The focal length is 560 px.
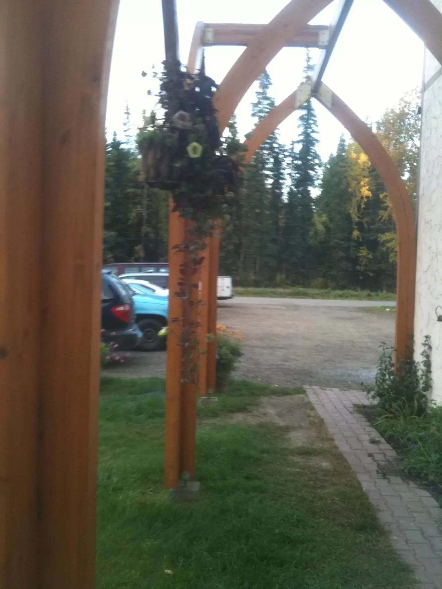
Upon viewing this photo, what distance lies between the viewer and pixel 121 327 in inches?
368

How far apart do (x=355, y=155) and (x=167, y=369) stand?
40217mm

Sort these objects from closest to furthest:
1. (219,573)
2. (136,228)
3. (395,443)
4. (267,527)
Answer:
(219,573), (267,527), (395,443), (136,228)

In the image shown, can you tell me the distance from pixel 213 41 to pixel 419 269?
3481 mm

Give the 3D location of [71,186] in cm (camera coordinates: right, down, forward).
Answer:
(-46, -34, 175)

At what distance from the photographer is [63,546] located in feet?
5.80

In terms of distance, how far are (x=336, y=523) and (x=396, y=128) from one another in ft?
76.7

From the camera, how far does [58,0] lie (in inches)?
67.5

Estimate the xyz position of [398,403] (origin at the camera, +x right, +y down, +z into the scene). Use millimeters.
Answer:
(1943, 1195, 6133)

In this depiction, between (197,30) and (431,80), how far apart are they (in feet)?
8.65

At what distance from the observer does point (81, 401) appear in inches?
70.3

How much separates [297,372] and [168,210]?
6.07 m

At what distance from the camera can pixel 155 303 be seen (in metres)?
11.7

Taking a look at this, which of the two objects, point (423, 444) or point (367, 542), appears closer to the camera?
point (367, 542)

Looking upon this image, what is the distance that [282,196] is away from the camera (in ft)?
138

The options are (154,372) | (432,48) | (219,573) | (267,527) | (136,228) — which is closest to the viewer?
(219,573)

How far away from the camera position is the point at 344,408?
6.89 meters

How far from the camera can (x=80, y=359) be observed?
5.85 ft

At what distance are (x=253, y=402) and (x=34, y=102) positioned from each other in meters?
5.74

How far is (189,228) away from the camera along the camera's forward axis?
3.71 metres

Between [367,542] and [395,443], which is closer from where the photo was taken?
[367,542]

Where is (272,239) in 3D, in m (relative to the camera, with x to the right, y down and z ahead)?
(3.81, -4.09, 41.69)

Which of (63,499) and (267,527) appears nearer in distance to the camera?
(63,499)
